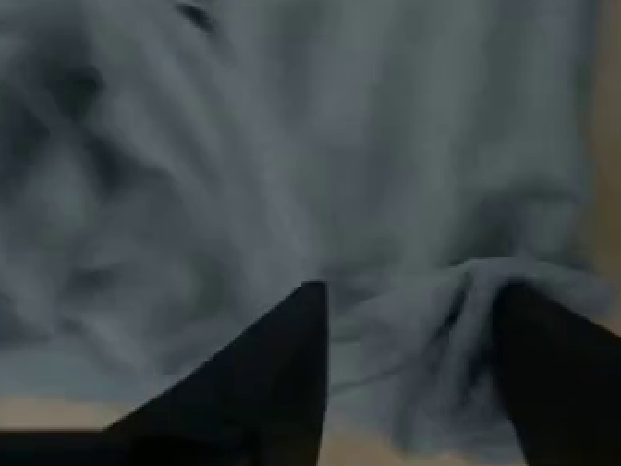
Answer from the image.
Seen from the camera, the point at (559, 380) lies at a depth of 7.8 cm.
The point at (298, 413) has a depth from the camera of 7.9 cm.
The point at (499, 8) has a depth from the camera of 16.8 cm.
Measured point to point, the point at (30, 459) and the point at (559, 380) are 6.4 cm apart.
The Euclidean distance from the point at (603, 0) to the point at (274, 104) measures 10.3 cm.
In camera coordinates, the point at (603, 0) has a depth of 16.5 cm.
